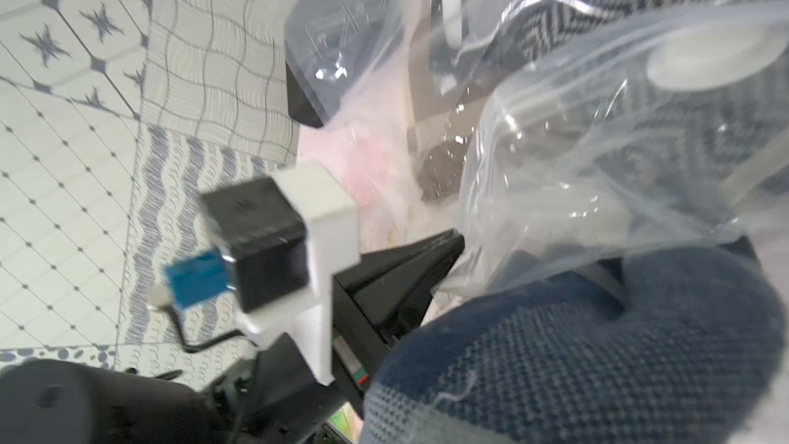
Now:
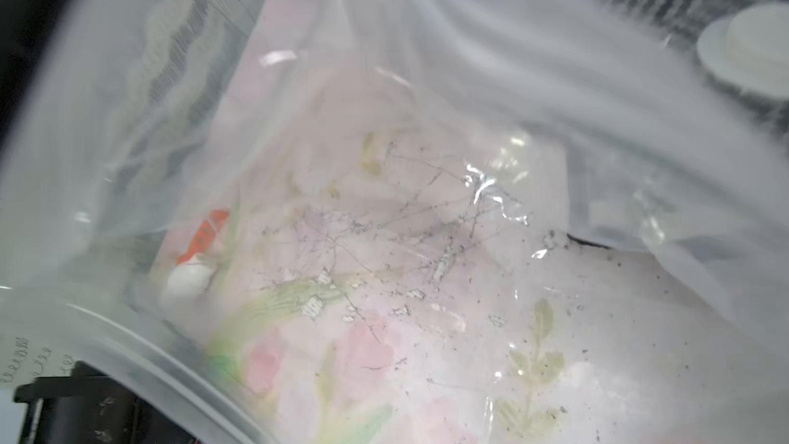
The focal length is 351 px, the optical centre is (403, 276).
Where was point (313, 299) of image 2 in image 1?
hidden
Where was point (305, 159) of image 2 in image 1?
hidden
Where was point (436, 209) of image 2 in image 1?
hidden
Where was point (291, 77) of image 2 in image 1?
hidden
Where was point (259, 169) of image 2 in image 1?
hidden
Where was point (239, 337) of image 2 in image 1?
hidden
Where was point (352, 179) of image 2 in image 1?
hidden
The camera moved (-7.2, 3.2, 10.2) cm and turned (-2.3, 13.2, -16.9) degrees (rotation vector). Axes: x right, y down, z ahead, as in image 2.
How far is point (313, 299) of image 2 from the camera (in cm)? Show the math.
In image 1: hidden, so can't triangulate
Estimated depth ≈ 35.7 cm
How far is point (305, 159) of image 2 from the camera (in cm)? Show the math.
In image 1: hidden, so can't triangulate
Estimated depth ≈ 41.1 cm
